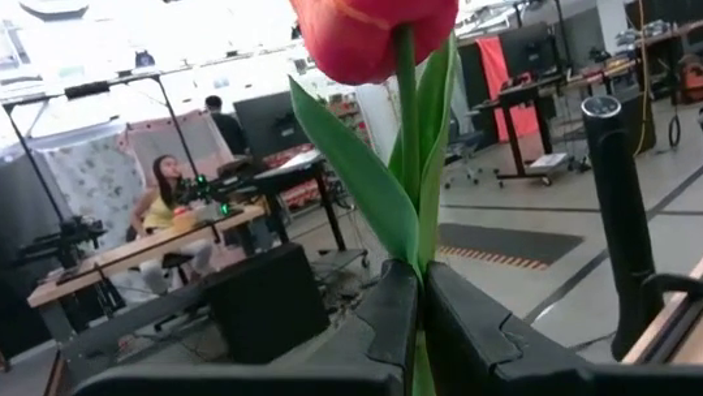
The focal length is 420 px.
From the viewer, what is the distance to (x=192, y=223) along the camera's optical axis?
275.5 centimetres

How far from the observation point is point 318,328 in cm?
267.5

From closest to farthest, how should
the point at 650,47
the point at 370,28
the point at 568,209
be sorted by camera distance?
1. the point at 370,28
2. the point at 568,209
3. the point at 650,47

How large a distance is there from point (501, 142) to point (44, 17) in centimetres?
474.3

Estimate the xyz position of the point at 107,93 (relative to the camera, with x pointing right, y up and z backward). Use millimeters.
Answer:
(-1736, 747, -3134)

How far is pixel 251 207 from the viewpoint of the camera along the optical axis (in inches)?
108.10

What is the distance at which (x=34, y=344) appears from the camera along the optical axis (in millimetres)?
3655

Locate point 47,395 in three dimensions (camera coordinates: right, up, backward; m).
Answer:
(-2.105, -1.373, -3.039)

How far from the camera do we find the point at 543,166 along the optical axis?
13.303ft

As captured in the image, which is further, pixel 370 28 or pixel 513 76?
pixel 513 76

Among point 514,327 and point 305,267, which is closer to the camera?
point 514,327

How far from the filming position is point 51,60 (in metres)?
3.393

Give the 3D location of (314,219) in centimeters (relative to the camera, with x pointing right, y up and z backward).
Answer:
(-42.8, -25.7, -505.1)

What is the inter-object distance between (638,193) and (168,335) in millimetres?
2752

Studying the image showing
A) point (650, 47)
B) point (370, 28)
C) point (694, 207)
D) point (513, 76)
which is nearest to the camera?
point (370, 28)

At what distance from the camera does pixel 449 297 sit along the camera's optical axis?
81 millimetres

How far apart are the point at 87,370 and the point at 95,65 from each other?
238.2 centimetres

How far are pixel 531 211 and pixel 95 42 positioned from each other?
3851 mm

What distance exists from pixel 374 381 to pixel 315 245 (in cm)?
418.4

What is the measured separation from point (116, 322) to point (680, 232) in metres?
3.388

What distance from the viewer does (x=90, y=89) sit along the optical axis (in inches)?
117.84

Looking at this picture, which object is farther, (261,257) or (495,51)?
(495,51)

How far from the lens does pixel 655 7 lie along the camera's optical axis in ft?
14.997
